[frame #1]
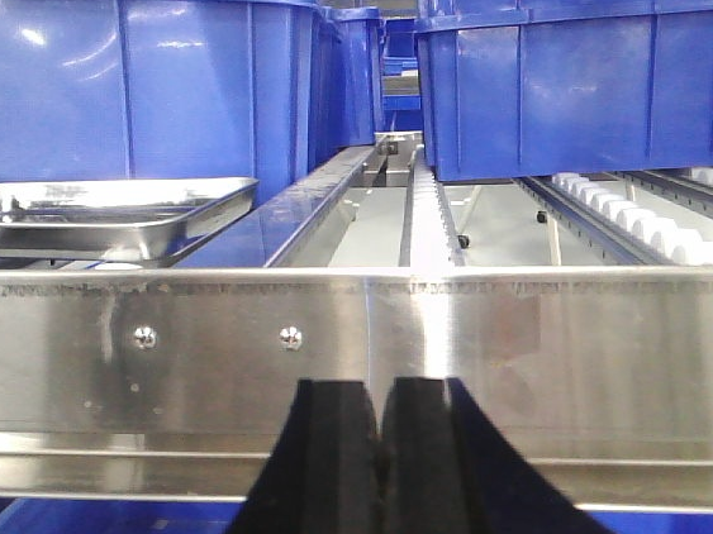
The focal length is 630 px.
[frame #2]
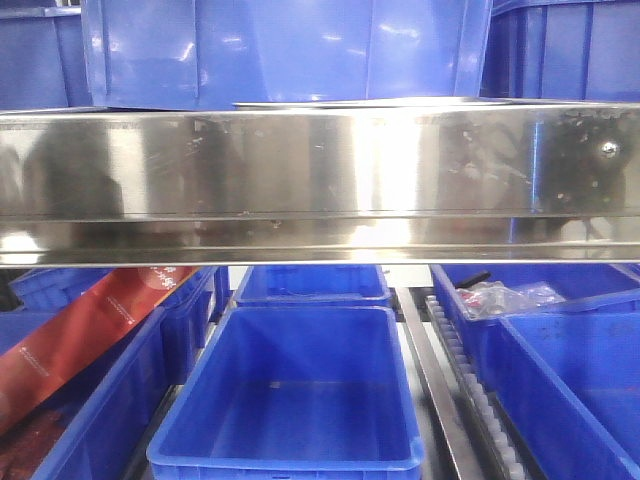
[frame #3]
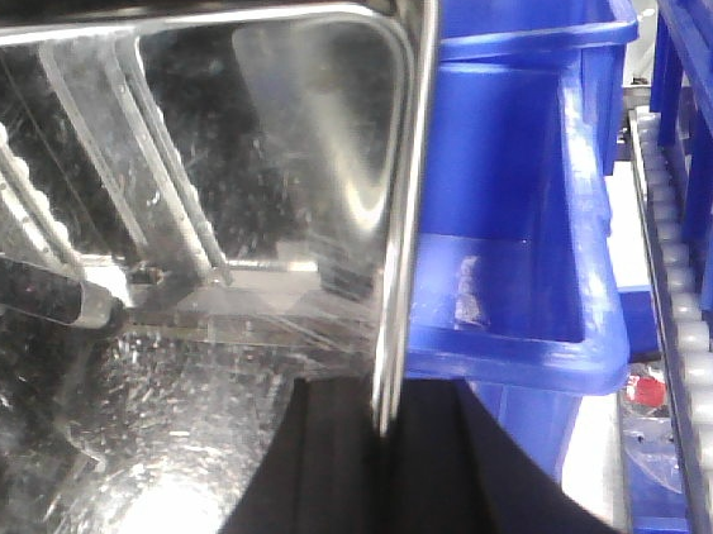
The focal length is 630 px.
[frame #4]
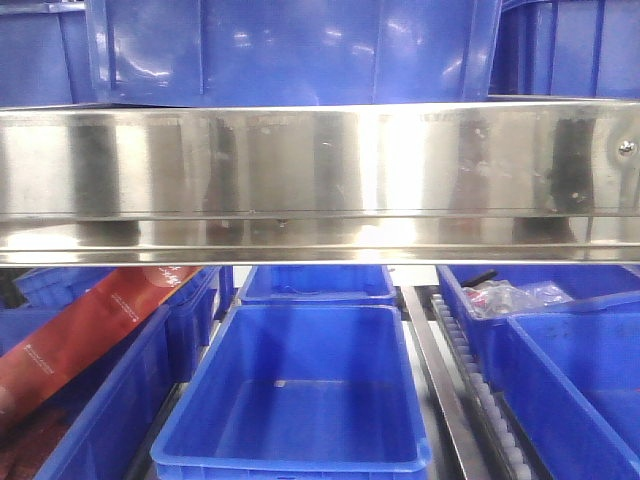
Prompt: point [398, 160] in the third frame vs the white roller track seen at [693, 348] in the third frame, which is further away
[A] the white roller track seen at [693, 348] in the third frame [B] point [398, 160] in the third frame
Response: [A]

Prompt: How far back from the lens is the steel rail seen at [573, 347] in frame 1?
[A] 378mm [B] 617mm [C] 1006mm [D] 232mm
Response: [D]

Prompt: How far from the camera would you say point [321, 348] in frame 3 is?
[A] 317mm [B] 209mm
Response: [B]

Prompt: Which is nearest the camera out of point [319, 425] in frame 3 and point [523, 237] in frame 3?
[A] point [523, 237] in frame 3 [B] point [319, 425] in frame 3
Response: [B]

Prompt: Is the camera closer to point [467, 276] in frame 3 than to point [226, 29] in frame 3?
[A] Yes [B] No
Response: [B]

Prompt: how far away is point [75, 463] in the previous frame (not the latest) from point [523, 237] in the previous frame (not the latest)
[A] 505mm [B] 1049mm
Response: [A]

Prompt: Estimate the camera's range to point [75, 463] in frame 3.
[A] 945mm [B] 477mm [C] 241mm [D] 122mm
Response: [C]

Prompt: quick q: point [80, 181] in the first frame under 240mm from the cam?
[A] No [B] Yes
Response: [A]

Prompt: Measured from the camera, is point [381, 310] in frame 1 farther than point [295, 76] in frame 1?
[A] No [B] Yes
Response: [A]

